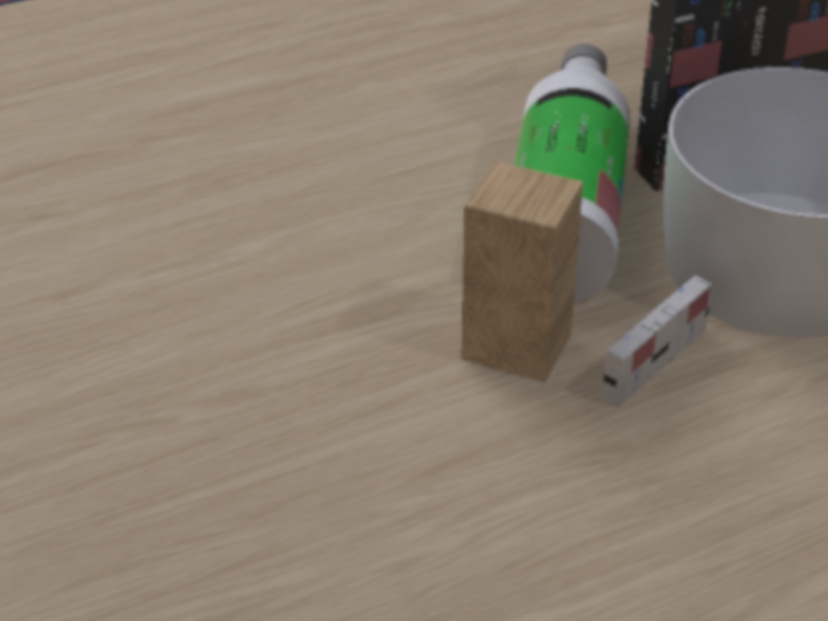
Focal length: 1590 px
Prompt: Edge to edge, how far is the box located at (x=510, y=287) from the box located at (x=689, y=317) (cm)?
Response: 3

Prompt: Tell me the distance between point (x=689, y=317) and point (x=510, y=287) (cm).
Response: 11

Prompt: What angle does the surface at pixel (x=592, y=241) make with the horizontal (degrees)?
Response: 90

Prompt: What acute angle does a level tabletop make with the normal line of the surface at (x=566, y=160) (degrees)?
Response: 89

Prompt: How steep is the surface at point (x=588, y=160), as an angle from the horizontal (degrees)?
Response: 21

